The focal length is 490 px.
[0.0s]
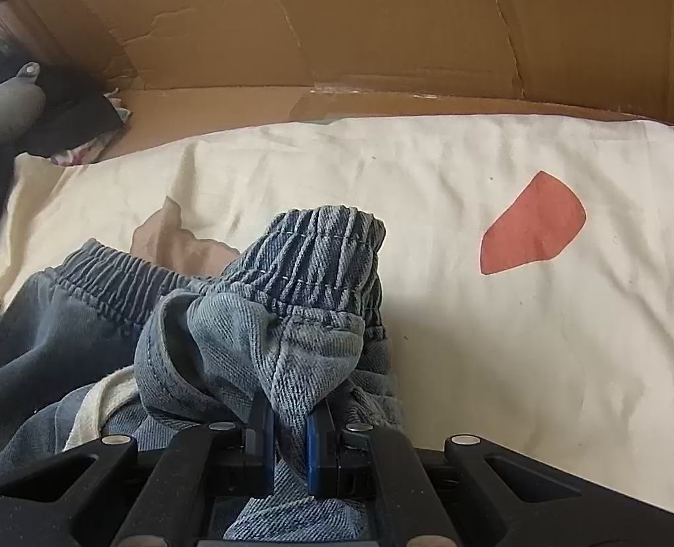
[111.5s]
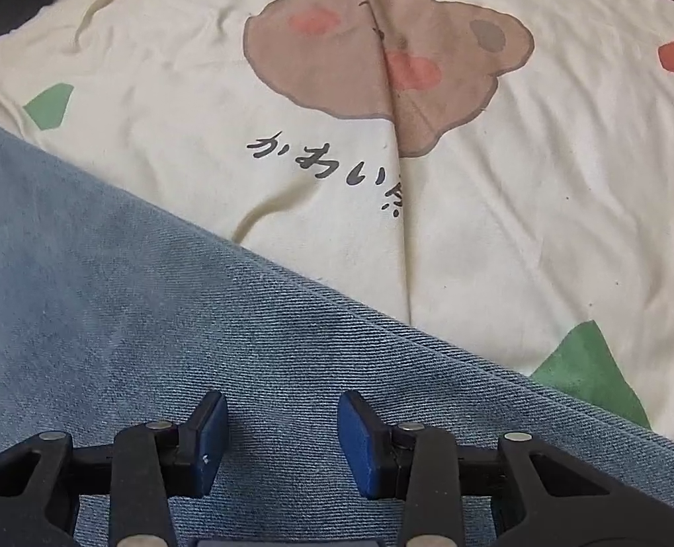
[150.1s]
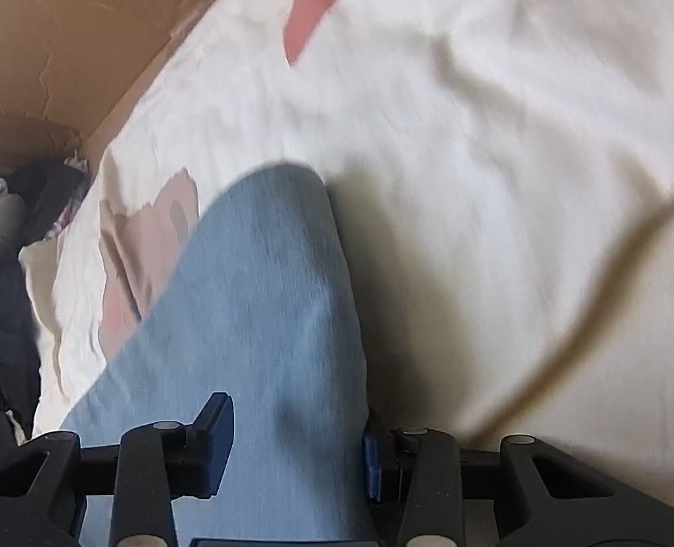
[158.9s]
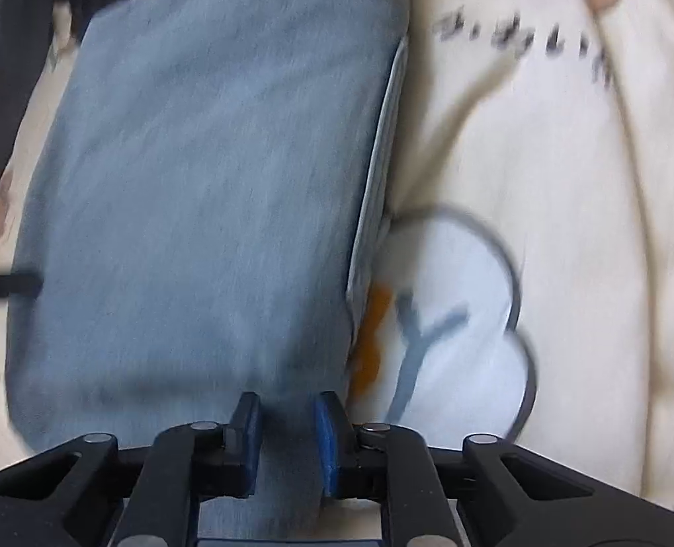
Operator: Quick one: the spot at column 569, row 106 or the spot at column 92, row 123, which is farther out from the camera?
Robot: The spot at column 92, row 123
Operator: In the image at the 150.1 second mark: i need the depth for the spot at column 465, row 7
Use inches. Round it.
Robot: 6 inches
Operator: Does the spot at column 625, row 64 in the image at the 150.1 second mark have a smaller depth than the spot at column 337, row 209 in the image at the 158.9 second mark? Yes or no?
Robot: Yes
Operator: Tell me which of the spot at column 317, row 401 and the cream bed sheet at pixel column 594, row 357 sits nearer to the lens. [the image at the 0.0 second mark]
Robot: The spot at column 317, row 401
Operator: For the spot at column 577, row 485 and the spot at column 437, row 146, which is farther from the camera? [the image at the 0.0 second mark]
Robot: The spot at column 437, row 146
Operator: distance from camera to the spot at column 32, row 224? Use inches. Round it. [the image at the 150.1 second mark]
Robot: 24 inches
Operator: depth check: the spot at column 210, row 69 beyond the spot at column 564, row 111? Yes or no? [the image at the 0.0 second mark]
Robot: Yes
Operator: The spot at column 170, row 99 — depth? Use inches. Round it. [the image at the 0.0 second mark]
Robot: 23 inches
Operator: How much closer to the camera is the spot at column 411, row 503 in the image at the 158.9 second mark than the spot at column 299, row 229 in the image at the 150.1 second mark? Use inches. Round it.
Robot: 3 inches
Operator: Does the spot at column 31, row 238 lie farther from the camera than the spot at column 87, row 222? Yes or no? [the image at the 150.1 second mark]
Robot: Yes
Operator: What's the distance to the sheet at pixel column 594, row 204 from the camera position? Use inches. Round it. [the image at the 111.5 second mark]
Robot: 8 inches
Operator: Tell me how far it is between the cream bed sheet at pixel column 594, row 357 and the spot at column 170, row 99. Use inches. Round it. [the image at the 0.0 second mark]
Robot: 22 inches
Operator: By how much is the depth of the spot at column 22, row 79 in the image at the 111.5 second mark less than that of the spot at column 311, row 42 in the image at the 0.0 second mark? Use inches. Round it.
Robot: 5 inches
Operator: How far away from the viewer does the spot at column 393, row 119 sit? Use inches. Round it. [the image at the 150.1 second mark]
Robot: 7 inches
